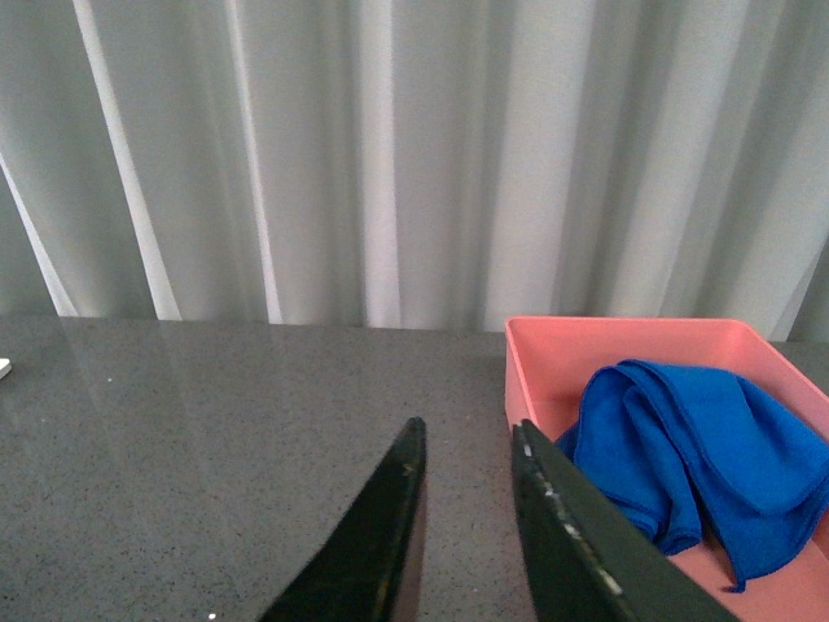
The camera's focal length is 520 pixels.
> How far is the towel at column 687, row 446 from my fingertips (cm)?
about 39.0 cm
